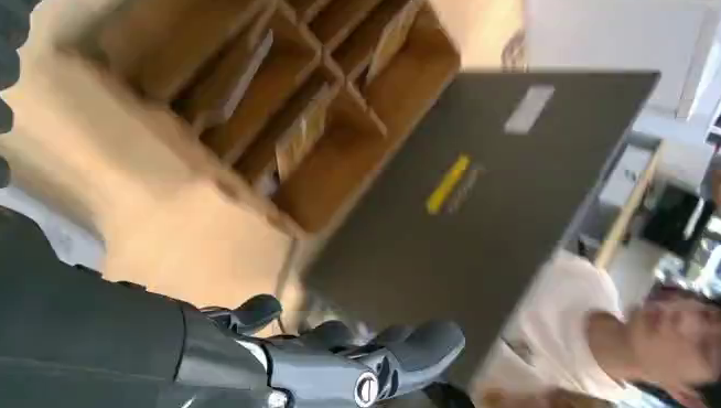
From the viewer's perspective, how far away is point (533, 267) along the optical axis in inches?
16.31

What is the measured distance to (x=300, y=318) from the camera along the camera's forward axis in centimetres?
64.0

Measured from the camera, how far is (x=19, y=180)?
28.2cm

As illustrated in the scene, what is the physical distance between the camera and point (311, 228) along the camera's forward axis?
0.34 meters

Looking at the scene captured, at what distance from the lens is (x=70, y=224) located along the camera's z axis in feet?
1.02

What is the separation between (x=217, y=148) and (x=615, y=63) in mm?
707

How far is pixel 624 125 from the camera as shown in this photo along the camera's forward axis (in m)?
0.45

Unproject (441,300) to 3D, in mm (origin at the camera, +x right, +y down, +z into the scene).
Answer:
(74, 89, 443)

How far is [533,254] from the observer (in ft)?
1.38

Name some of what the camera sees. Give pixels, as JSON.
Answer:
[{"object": "rack", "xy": [284, 73]}]

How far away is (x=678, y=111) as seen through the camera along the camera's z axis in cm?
78.1

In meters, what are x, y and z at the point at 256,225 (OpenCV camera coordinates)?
(-0.108, 0.022, 0.489)
